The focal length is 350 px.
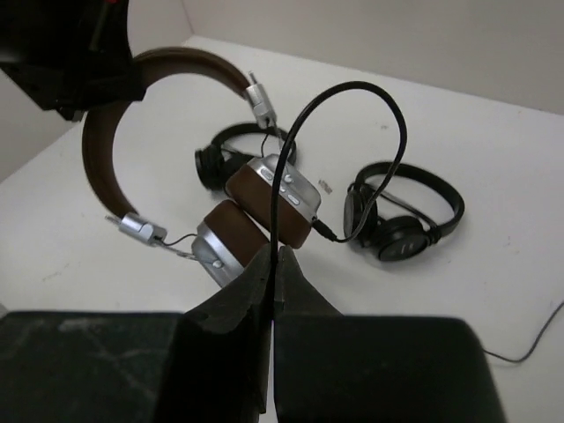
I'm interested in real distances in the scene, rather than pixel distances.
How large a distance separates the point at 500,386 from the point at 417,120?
421 millimetres

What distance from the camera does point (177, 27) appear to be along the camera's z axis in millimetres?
844

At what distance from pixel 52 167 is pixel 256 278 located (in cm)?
69.5

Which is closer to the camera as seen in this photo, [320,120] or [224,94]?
[320,120]

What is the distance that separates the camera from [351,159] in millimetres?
565

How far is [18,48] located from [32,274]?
1.444 feet

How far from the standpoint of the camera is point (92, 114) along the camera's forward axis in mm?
260

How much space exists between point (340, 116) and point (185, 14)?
519 mm

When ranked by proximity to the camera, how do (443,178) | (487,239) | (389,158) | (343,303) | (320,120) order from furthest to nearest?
(320,120)
(389,158)
(443,178)
(487,239)
(343,303)

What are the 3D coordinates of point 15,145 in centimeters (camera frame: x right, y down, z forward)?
(-50.7, -11.7, 63.2)

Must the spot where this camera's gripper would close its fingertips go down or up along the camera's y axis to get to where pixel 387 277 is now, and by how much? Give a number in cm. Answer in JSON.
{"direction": "down", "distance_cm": 6.7}

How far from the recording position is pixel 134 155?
63.3 centimetres

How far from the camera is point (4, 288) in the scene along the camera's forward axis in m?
0.493

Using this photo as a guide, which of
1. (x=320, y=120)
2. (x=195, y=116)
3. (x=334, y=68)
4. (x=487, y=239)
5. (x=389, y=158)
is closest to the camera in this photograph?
(x=487, y=239)

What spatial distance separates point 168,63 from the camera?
0.902 ft

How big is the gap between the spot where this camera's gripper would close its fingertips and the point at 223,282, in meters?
0.102

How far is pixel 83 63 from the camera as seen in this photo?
20.5cm

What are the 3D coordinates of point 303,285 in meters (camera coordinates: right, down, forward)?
(0.004, 0.021, 0.097)

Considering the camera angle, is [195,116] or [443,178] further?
[195,116]

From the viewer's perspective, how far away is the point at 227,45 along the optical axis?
2.744ft

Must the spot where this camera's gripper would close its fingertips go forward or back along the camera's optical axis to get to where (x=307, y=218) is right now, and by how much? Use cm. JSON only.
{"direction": "forward", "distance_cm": 10.6}

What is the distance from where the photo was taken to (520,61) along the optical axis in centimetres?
54.3

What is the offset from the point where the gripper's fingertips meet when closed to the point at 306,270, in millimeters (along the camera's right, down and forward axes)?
(28, 62, 308)

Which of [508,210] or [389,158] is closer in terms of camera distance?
[508,210]

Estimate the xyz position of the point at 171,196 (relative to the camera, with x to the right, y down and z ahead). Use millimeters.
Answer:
(-193, -21, 563)

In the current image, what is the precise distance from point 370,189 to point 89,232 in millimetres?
432

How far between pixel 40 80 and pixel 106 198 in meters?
0.090
